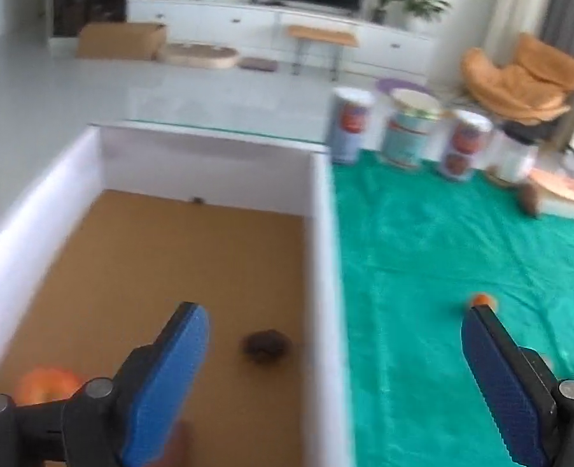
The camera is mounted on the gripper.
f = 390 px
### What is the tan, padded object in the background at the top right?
An armchair

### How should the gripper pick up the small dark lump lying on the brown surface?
Come down from above with the jaws open around it, then close gently in case it is soft.

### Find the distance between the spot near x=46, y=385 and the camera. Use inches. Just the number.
9.2

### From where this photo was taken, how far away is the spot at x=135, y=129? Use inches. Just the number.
17.3

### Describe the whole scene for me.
A gripper with blue pads hangs over a white-walled box with a brown bottom, which holds a dark lump and reddish round items. Next to it is a green cloth with a small orange item on it and a row of cans and containers along the far side. Behind them is a room with a pale floor, white cabinets and a tan armchair.

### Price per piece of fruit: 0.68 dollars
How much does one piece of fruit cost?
One piece of fruit costs 0.68 dollars.

